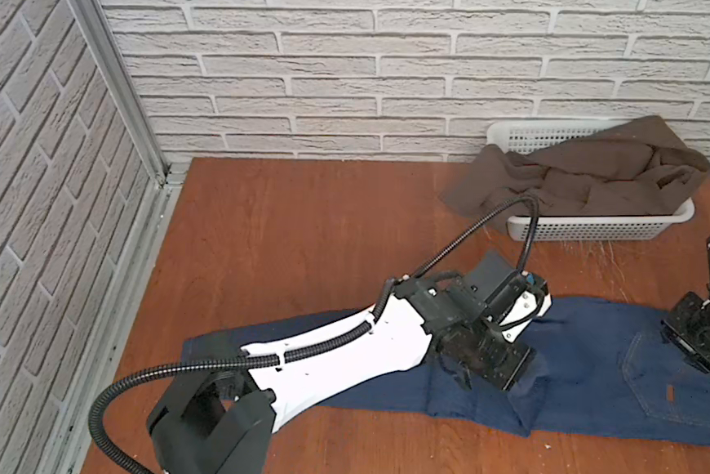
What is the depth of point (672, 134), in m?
1.164
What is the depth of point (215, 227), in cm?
114.4
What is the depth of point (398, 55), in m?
1.083
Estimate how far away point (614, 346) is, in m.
0.974
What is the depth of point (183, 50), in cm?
106.6
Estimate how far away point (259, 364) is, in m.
0.481
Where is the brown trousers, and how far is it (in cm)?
(638, 166), 115.0 cm
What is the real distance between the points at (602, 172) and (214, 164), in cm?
80.5
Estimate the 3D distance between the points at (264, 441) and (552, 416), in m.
0.553
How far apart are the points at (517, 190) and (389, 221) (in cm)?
25.5
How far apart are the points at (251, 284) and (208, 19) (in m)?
0.468
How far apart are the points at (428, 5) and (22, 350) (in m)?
0.818
